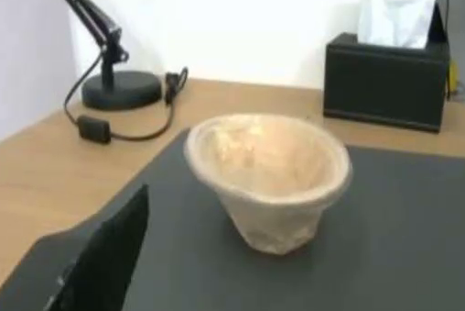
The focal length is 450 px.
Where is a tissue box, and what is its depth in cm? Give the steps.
Position in the image: (390, 86)
Endpoints: (325, 75), (445, 88)
Size in the image = √((445 - 325)² + (88 - 75)²) = 121 px
True size ≈ 19.2 cm
Distance = focal length × true size / size in the image = 450 × 19.2 / 121 = 71.4 cm
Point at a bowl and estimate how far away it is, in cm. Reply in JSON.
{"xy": [276, 169], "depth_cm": 51.5}
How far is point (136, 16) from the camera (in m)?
0.967
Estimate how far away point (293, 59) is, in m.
0.920
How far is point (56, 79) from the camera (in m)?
1.029
